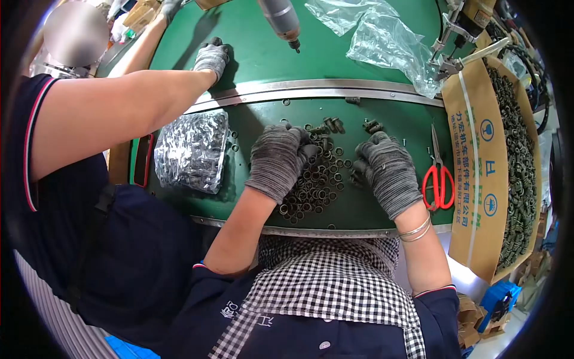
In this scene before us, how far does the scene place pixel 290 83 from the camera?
0.340 m

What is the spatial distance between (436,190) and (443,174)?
0.039m

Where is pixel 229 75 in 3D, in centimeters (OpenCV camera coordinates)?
(-12.8, -23.3, 37.5)

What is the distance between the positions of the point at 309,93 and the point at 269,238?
0.355 m

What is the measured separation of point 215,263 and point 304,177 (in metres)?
0.213

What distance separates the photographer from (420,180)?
0.934 ft

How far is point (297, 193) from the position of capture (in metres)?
0.320

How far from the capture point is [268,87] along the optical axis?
0.354 m

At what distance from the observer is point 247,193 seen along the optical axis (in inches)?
9.96

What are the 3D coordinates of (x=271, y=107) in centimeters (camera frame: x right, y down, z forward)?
(-2.7, -13.5, 35.5)

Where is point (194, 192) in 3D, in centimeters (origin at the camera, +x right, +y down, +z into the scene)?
(-20.7, 4.1, 38.7)

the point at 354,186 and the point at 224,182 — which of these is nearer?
the point at 354,186

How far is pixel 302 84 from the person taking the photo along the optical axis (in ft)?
1.094

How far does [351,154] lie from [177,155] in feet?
1.102

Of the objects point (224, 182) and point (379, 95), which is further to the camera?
point (224, 182)

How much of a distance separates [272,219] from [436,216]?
1.087ft

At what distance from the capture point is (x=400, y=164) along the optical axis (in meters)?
0.215

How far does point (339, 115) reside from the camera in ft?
1.068

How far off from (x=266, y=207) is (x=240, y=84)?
0.968 feet

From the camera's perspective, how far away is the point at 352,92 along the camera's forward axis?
314 millimetres
